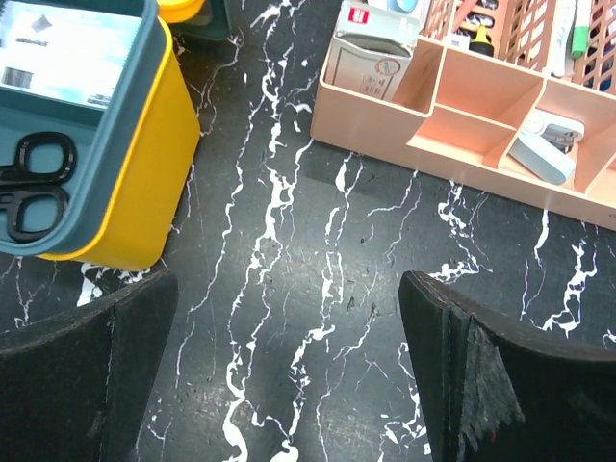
How far is the white box @ (371,58) from where the picture was taken? Tell me briefly.
From where the picture was taken, the white box @ (371,58) is about 0.251 m away.
From this vantage point, how far off is the spot at (379,136)? Tell me briefly.
Measured from the camera, the spot at (379,136) is 0.314 m away.
Could you estimate how much farther the spot at (172,85) is from the camera than the spot at (86,232)? Tell me briefly.
The difference in camera distance, the spot at (172,85) minus the spot at (86,232), is 0.050 m.
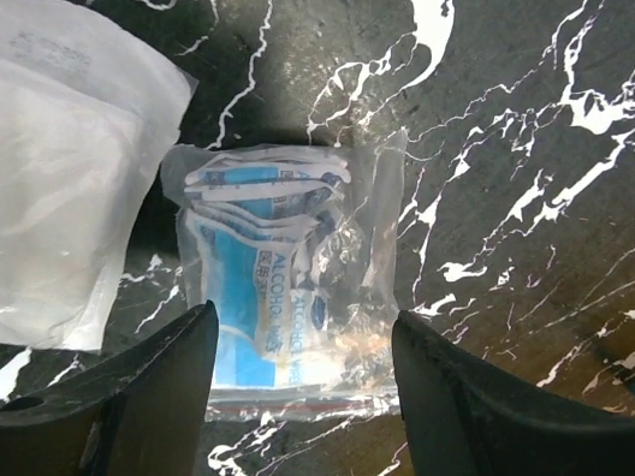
How far is the spot at (255,444) from where the picture was taken? Tell me briefly.
From where the picture was taken, the spot at (255,444) is about 0.221 m away.
From this vantage point, how far off is the spot at (625,66)? Tell me briefly.
Measured from the camera, the spot at (625,66) is 0.172 m away.
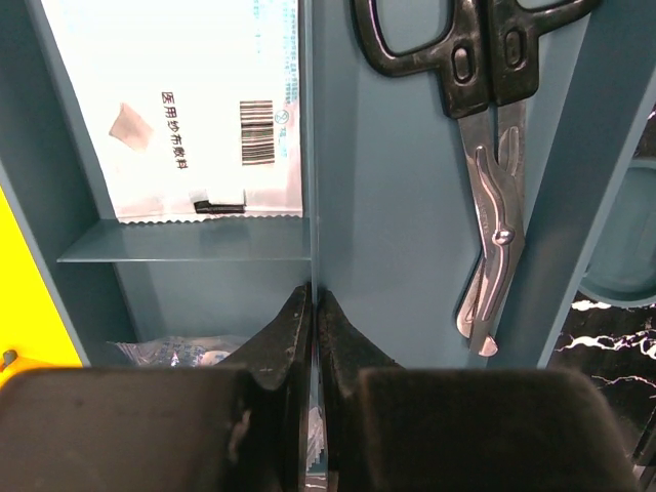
How far is the white barcoded packet @ (195,113) from where the picture was taken? Tell me briefly.
From where the picture was taken, the white barcoded packet @ (195,113) is about 0.114 m away.
From this vantage point, how far off is the spot at (158,384)? Tell me briefly.
Measured from the camera, the spot at (158,384) is 0.033 m away.
